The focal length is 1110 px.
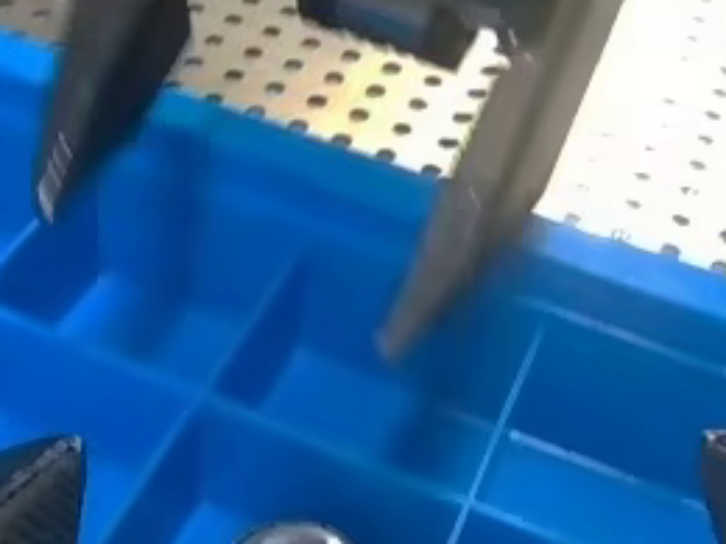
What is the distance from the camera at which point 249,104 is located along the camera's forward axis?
361mm

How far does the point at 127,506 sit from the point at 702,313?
0.118 m

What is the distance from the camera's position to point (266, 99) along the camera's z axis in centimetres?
36.6

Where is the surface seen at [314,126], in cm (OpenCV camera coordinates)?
(-1.7, -4.6, 35.7)

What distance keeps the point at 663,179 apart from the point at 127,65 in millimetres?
215

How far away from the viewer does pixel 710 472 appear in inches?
4.10

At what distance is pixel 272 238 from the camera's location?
249mm

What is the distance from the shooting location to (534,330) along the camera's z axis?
9.28 inches

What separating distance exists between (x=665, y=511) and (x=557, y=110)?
4.16 inches

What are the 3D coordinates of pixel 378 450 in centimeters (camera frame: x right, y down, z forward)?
(0.3, 4.1, 24.6)

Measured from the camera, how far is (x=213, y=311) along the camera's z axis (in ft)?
0.883

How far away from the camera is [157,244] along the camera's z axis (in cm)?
26.3

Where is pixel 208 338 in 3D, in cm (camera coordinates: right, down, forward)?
(-3.9, 1.7, 26.5)

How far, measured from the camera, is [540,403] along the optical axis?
0.247 m

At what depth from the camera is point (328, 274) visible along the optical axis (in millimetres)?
249

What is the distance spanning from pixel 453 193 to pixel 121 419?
0.303 ft

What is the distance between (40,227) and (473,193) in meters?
0.114

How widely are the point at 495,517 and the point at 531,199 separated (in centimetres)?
6.0
